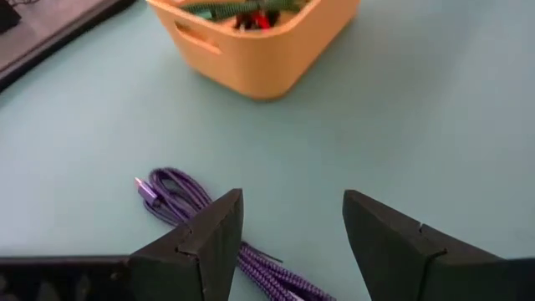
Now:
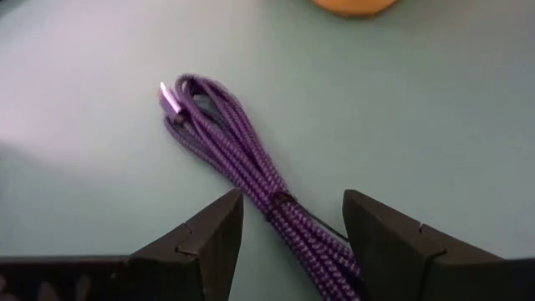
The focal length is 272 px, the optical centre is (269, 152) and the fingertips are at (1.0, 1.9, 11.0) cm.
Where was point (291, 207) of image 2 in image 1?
[245, 249]
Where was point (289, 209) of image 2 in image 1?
[246, 253]
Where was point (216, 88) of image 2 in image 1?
[178, 174]
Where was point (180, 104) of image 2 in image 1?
[155, 191]
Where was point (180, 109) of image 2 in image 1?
[156, 196]
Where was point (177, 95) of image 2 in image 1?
[151, 185]
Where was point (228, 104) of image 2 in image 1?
[190, 184]
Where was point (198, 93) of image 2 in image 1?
[164, 178]
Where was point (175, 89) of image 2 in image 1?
[148, 181]
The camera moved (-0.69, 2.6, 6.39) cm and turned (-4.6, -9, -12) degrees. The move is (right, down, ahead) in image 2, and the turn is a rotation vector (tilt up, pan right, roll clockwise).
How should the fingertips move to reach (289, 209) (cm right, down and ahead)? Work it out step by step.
In image 1: (246, 253)
Lens distortion: small, but the shift is too small to rely on once the turn is undone
Estimated depth ≈ 11.7 cm
Right of the camera = (x − centre x) × depth ÷ focal length = (289 − 269) × 11.7 ÷ 272 = 0.9 cm
Down from the camera = (y − centre y) × depth ÷ focal length = (209 − 152) × 11.7 ÷ 272 = 2.5 cm
From the fingertips = (right, down, depth) − fingertips = (0.9, 2.5, 11.7) − (1.0, 1.9, 11.0) = (-0.1, 0.6, 0.7) cm
Between the fingers? maybe
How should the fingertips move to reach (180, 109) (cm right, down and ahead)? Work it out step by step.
In image 1: (156, 196)
Lens distortion: small
Corrected for the turn = (156, 196) rotated by (4.6, 9, 12) degrees = (200, 154)
Parallax in y = 154 − 109 = 45 px
Pixels from centre = 154 − 152 = 2 px
Depth = (focal length × move down − pixels from centre × move ahead) ÷ parallax = (272 × 2.6 − 2 × 6.39) ÷ 45 = (707.2 − 12.78) ÷ 45 = 694.42 ÷ 45 = 15.4 cm
Right of the camera = (x − centre x) × depth ÷ focal length = (180 − 269) × 15.4 ÷ 272 = -5.0 cm
Down from the camera = (y − centre y) × depth ÷ focal length = (109 − 152) × 15.4 ÷ 272 = -2.4 cm
From the fingertips = (right, down, depth) − fingertips = (-5.0, -2.4, 15.4) − (1.0, 1.9, 11.0) = (-6.0, -4.3, 4.4) cm
Between the fingers? no
